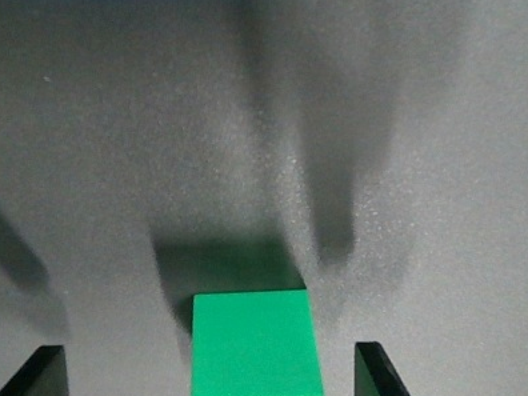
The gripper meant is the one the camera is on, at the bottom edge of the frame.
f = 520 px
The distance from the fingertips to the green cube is 35 mm.
